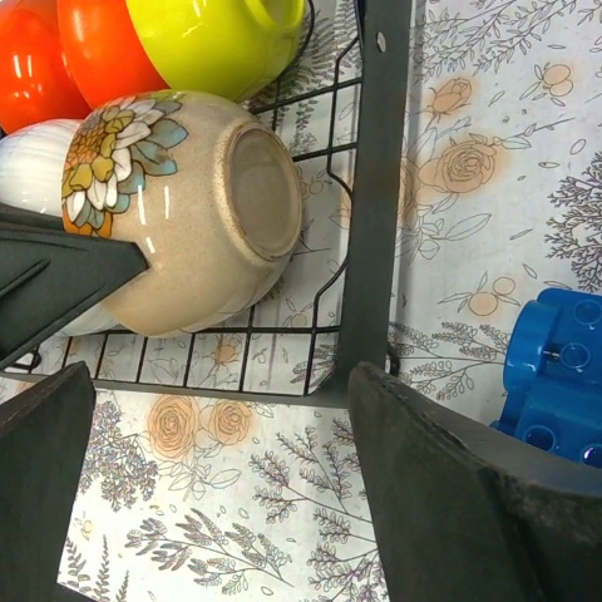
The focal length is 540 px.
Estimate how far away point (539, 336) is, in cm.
18.7
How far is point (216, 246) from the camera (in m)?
0.210
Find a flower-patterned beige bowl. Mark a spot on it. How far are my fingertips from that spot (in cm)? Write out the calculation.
Where the fingertips would meet: at (219, 374), depth ≈ 14.9 cm
Flower-patterned beige bowl: at (178, 178), depth ≈ 20.4 cm
Ahead = object depth - fingertip depth = 20.4 - 14.9 = 5.5 cm
Right of the fingertips ≈ -1.6 cm
Down from the fingertips ≈ -6.7 cm
Distance = √(ahead² + right² + down²) = √(5.5² + (-1.6)² + (-6.7)²) = 8.8 cm
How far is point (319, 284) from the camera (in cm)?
28.2
